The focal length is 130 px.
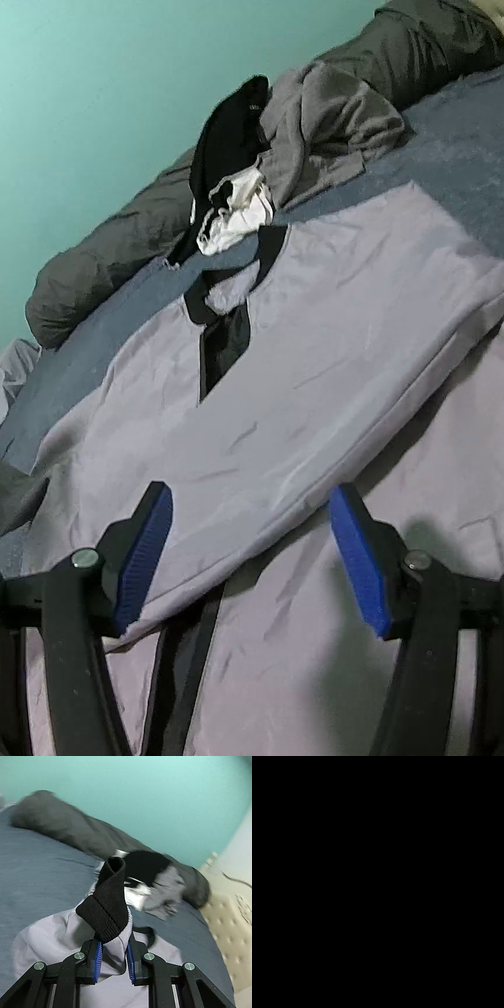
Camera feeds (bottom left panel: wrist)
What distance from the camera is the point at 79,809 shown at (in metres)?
0.808

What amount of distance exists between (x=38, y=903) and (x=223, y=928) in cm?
126.9

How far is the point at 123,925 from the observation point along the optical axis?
0.306 feet

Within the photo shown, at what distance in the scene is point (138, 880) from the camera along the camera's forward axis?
2.372ft

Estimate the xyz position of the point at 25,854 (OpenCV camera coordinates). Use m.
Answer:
(-0.457, -0.137, 0.480)

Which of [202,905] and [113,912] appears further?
[202,905]

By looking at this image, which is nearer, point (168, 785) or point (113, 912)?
point (113, 912)

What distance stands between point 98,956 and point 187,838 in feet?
4.220

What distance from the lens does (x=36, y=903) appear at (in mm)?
364

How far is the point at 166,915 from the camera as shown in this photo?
792 mm

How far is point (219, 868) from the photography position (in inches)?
44.77

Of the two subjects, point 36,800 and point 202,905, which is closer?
point 36,800

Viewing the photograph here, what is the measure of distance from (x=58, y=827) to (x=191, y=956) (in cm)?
106.8

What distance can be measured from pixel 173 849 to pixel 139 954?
1229 millimetres

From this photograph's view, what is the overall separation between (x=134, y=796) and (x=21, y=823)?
78.5 cm

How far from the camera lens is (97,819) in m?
0.869

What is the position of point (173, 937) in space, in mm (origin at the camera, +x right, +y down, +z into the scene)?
(269, 302, 664)

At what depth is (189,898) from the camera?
1.106 meters

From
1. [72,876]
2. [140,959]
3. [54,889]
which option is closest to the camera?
[140,959]

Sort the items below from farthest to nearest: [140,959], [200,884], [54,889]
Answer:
[200,884] → [54,889] → [140,959]

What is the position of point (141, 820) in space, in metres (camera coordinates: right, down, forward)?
(0.131, -0.478, 0.967)

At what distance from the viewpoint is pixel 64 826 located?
2.185 feet

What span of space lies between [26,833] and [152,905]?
842mm
